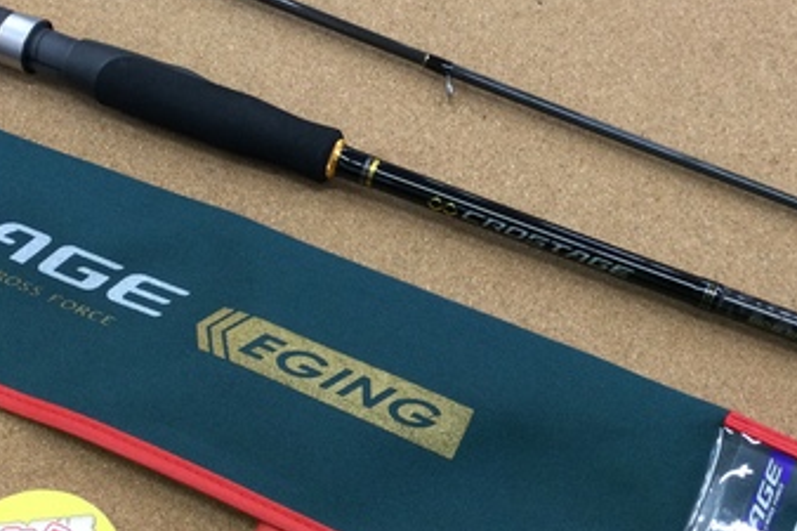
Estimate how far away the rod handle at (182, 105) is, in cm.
49.3
